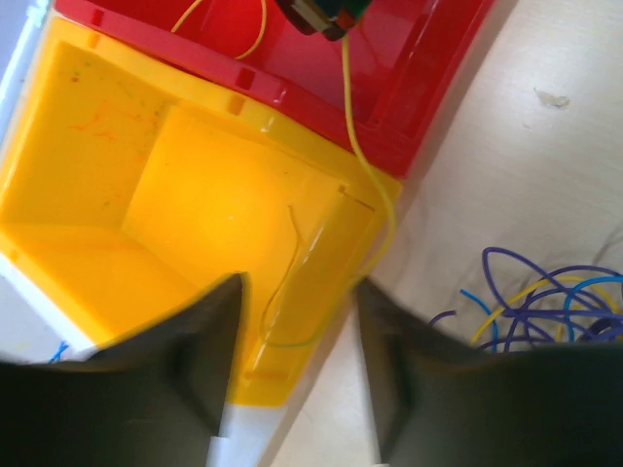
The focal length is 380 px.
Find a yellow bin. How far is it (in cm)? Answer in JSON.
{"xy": [154, 184], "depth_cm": 25.4}
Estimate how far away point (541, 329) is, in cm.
16.5
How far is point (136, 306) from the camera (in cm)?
18.8
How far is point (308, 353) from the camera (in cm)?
18.1
